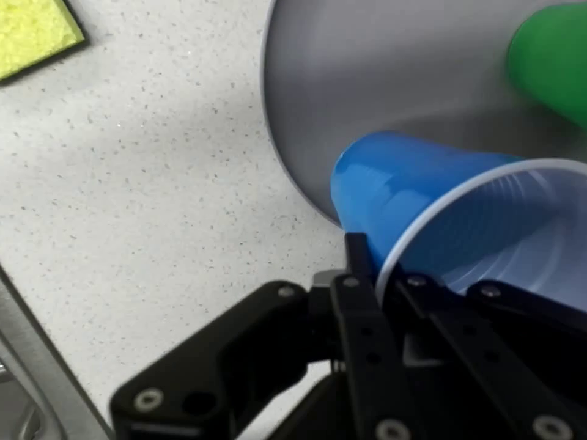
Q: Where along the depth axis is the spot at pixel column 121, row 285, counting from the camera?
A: 35.4 centimetres.
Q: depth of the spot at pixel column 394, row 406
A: 7.6 centimetres.
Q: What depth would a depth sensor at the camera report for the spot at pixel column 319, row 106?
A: 30.2 centimetres.
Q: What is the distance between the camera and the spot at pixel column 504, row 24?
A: 29.3 centimetres.
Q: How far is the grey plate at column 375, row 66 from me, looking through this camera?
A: 29.5 centimetres.
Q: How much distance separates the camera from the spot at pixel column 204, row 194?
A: 32.4 centimetres.
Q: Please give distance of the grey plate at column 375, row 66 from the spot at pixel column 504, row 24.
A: 8.6 centimetres.
